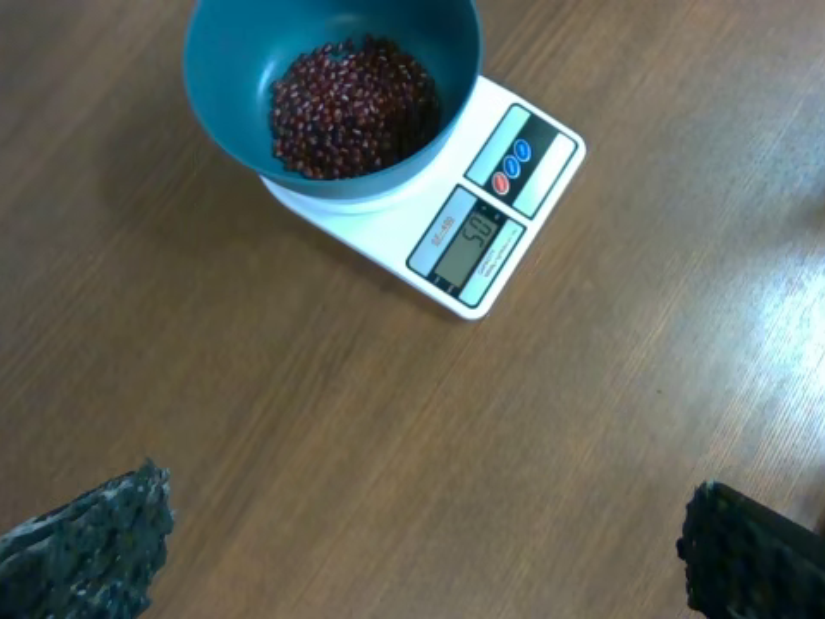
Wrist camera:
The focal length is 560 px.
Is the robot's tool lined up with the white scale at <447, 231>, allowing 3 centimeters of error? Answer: nope
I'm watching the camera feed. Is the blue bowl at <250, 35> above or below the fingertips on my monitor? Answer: In the image, the blue bowl at <250, 35> is above the fingertips.
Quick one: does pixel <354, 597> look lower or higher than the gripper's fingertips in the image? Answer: In the image, pixel <354, 597> appears lower than the gripper's fingertips.
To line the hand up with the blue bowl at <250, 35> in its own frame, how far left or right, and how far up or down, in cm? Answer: Go 11.9 centimeters left and 7.4 centimeters up.
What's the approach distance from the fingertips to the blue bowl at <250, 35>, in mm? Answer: Something like 322 millimeters.
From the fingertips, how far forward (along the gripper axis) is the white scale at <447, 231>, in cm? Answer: About 28.9 centimeters along the axis.
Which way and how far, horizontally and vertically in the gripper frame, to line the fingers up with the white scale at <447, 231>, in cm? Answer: It's 0.7 centimeters right and 4.5 centimeters down.
